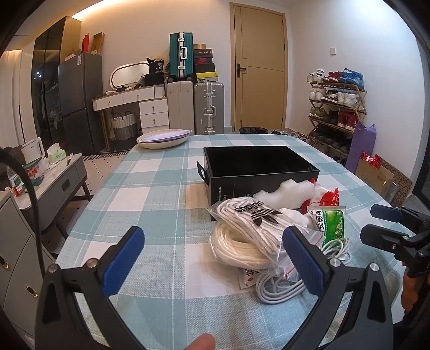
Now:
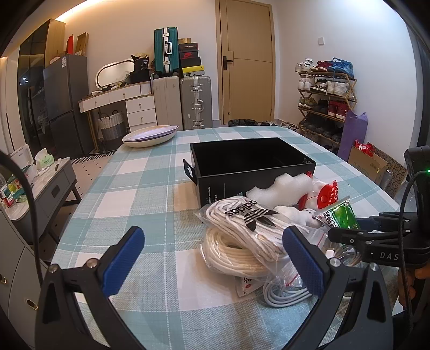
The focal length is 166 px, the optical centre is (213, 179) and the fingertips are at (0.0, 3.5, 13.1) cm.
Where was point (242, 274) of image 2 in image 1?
[245, 265]
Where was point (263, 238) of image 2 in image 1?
[267, 232]
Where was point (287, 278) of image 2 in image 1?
[287, 268]
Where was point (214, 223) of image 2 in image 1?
[224, 218]
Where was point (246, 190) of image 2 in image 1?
[254, 193]
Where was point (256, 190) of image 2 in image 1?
[263, 193]
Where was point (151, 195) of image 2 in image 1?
[164, 193]
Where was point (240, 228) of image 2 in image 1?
[248, 223]
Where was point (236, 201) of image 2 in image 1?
[245, 201]
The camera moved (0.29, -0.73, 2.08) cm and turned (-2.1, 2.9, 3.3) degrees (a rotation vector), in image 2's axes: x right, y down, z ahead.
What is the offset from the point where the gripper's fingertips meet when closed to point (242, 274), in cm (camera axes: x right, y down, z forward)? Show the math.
Same point in image 1: (245, 265)
Lens distortion: too large to triangulate
Depth by eye ≈ 12.7 cm
Right of the camera ≈ 2.5 cm
Down from the camera ≈ 8.4 cm
Offset = (right, down, depth) - fingertips = (2.5, 8.4, 12.7) - (0.0, 3.5, 13.1) = (2.5, 4.9, -0.4) cm
Between the fingers? no
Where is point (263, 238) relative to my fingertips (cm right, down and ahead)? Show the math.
Same point in image 1: (267, 232)
Lens distortion: small
Without the rotation = (267, 232) rotated by (2.1, -2.9, -3.3) degrees = (260, 222)
Disparity in y = 222 - 238 = -16 px
Pixels from centre = 222 - 179 = 43 px
Depth = (focal length * move down - pixels from centre * move ahead) / disparity = (166 * (-0.73) - 43 * 2.08) / (-16) = (-121.18 - 89.44) / (-16) = -210.62 / (-16) = 13.2 cm
Right of the camera ≈ 4.3 cm
Down from the camera ≈ 5.0 cm
Offset = (right, down, depth) - fingertips = (4.3, 5.0, 13.2) - (0.0, 3.5, 13.1) = (4.3, 1.5, 0.1) cm
Between the fingers? maybe
